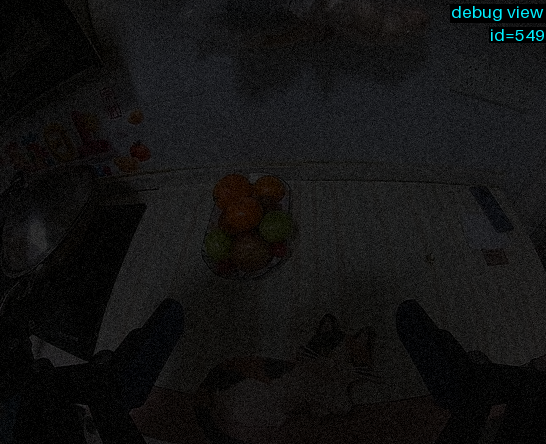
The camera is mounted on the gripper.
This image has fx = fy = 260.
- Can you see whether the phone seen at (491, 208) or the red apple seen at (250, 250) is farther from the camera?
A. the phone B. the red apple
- A
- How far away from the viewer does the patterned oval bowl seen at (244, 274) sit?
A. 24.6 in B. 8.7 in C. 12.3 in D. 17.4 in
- D
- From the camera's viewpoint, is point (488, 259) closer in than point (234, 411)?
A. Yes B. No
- B
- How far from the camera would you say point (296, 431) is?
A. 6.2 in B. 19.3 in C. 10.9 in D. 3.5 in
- C
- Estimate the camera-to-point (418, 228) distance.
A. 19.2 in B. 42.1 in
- A
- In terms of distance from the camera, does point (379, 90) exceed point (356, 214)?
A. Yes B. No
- B
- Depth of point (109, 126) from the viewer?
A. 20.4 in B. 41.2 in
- A
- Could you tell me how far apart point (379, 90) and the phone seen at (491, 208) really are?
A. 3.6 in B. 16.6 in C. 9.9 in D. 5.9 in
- B
